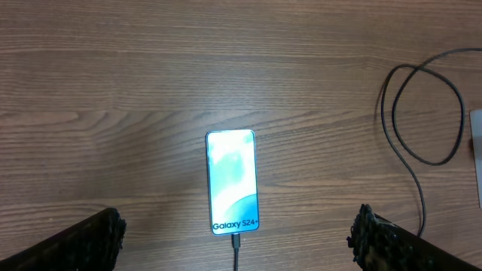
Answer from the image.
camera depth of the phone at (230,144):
38 cm
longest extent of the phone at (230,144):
16 cm
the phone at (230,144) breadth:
7 cm
